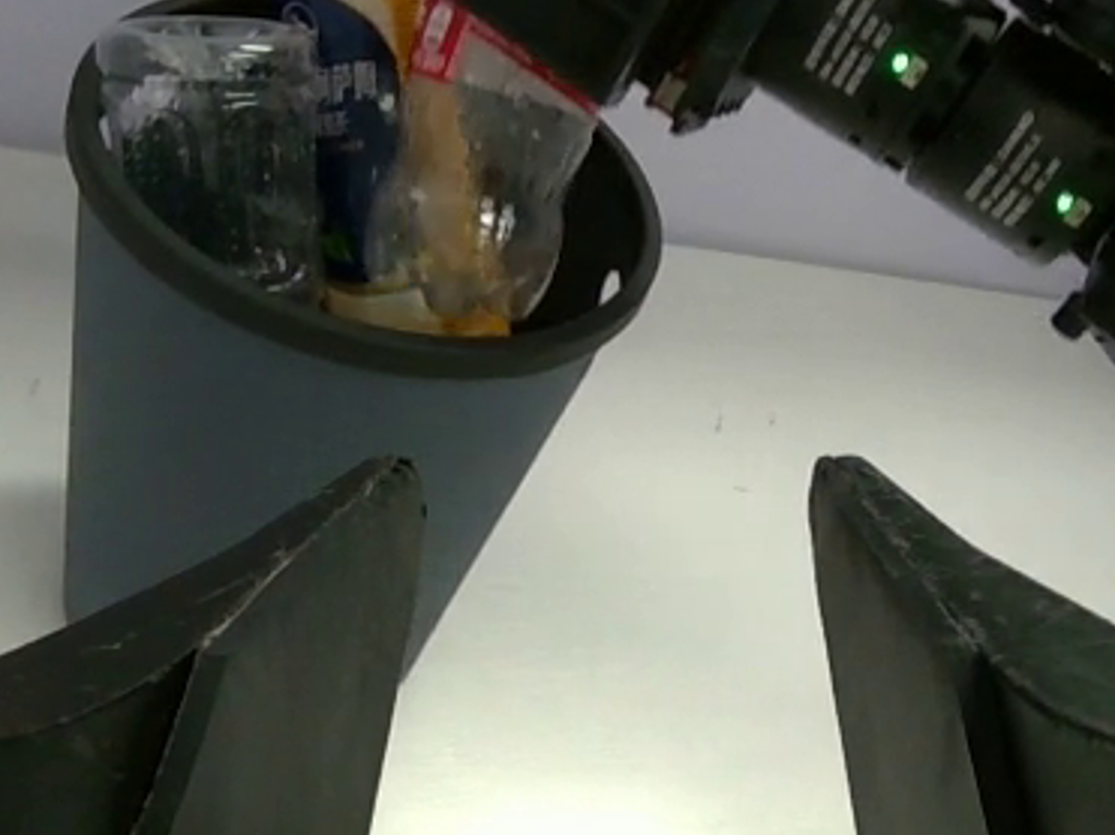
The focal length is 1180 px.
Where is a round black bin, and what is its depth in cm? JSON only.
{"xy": [223, 397], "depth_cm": 32.9}
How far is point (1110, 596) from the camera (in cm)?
77.3
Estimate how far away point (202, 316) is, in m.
0.31
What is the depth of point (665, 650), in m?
0.59
